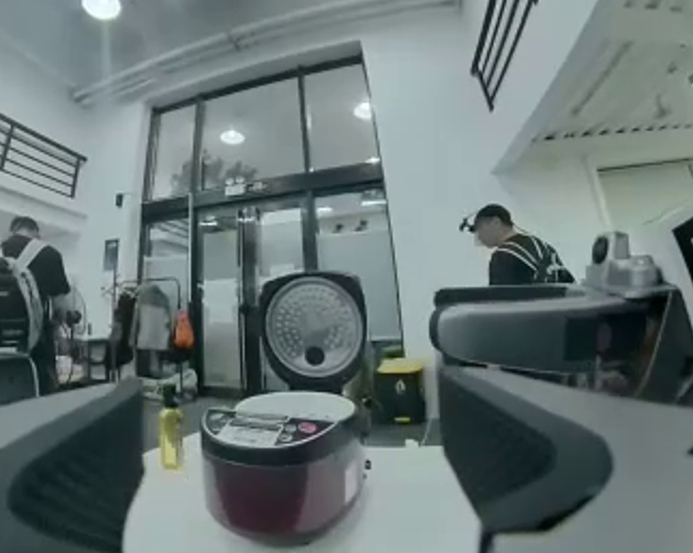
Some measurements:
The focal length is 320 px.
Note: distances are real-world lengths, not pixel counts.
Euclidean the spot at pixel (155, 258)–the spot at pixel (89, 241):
1.2 m
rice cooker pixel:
(282, 464)
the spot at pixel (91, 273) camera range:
3.8 m
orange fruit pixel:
not visible
